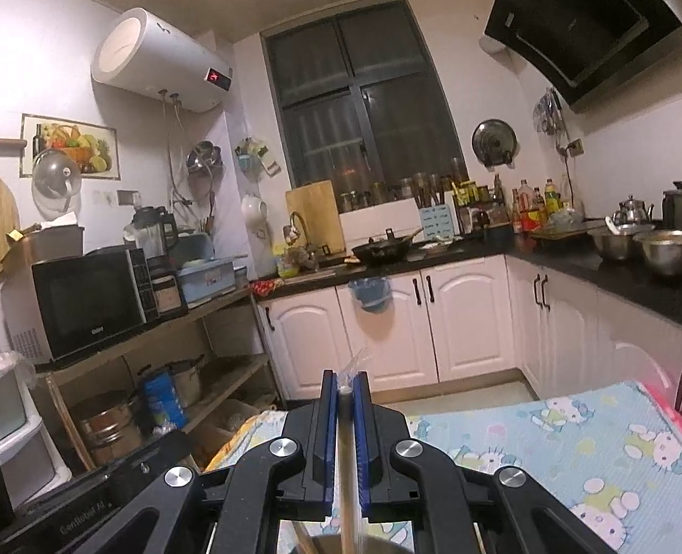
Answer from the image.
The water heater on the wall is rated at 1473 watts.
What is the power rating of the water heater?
1473 watts

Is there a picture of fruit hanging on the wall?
Yes, on the left wall.

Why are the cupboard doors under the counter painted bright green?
They aren't green; the cupboard doors under the counter are white or very pale.

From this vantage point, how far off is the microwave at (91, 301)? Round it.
0.8 m

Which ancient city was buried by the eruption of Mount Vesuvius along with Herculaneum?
Pompeii was buried along with Herculaneum when Vesuvius erupted in AD 79.

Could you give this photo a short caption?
A gripper at work in a home kitchen

